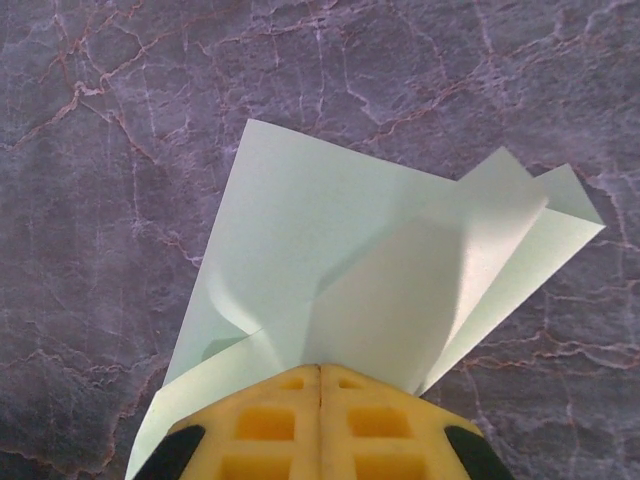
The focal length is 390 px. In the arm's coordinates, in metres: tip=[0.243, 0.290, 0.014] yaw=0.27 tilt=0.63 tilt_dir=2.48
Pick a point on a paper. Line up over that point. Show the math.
Paper: at (330, 250)
Where the gripper would land: (327, 382)
Error right in the image ≈ 0.002 m
Error up in the image ≈ 0.032 m
Image right, in the arm's axes = (cos(yaw), sin(yaw)) = (cos(0.27), sin(0.27)) = (0.964, 0.267)
Image up, in the arm's axes = (-sin(yaw), cos(yaw)) = (-0.267, 0.964)
Move = error right × image right + error up × image up = 0.002 × (0.964, 0.267) + 0.032 × (-0.267, 0.964) = (-0.007, 0.031) m
New position = tip + move = (0.243, 0.290) + (-0.007, 0.031) = (0.236, 0.321) m
Distance to move = √((-0.007)² + 0.031²) = 0.032 m
Lined up already (within 0.02 m)? 0.032 ≥ 0.02, so no
